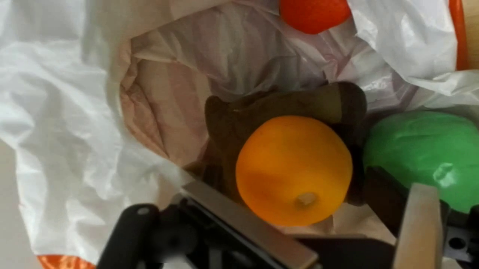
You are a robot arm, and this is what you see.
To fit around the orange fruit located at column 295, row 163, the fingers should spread seventy millimetres.
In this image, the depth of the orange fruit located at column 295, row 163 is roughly one hundred fifty-three millimetres.
